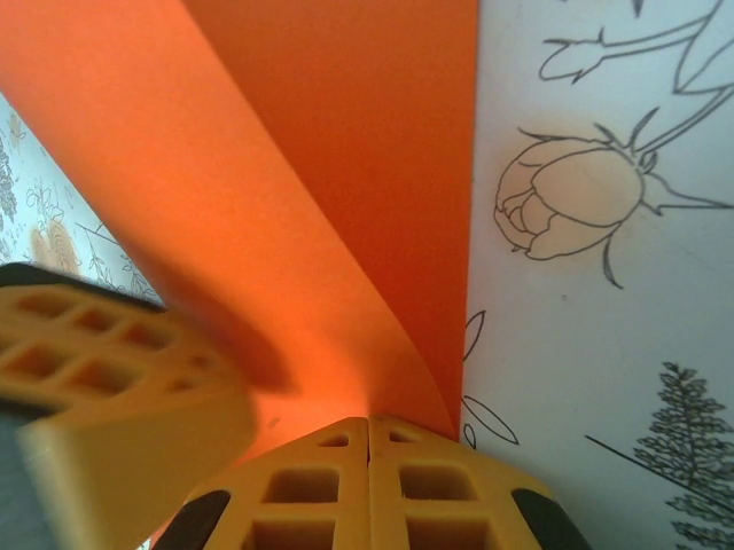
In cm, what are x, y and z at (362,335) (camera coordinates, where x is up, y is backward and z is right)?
(-1.2, -8.7, -0.1)

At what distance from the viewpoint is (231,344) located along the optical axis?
0.112 m

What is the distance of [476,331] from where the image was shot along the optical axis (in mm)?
73

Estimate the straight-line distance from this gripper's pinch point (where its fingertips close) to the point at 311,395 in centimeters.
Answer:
1.9

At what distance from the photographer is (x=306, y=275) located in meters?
0.090

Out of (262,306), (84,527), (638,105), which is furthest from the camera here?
(262,306)

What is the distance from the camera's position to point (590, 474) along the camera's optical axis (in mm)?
65

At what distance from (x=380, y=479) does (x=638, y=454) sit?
3.6 cm

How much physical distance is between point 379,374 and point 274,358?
0.030 m

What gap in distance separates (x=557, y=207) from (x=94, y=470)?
8.5cm

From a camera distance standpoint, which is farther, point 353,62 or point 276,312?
point 276,312

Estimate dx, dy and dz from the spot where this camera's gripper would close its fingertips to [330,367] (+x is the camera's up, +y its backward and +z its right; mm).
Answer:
(14, -3, -9)

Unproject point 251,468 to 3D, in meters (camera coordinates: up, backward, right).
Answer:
(-0.030, -0.070, -0.018)

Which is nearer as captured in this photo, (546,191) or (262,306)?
(546,191)

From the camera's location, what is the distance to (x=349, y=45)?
0.070 m

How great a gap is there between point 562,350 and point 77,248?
0.211 metres

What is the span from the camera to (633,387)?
0.059 metres

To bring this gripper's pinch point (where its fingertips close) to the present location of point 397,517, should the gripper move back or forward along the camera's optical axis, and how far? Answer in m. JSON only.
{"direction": "back", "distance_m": 0.035}

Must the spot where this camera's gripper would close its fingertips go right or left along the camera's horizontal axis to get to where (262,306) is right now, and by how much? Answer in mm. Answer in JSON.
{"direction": "left", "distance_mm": 24}

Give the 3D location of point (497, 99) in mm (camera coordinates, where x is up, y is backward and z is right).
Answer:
(25, -63, 18)

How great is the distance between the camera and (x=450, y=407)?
0.080 metres

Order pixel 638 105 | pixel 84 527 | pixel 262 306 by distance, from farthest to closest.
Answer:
1. pixel 262 306
2. pixel 84 527
3. pixel 638 105

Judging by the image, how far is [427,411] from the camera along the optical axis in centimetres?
8.3

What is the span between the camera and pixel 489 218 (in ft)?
0.221

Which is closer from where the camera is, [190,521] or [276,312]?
[190,521]

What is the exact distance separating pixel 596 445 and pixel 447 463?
22mm

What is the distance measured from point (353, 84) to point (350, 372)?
5.5cm
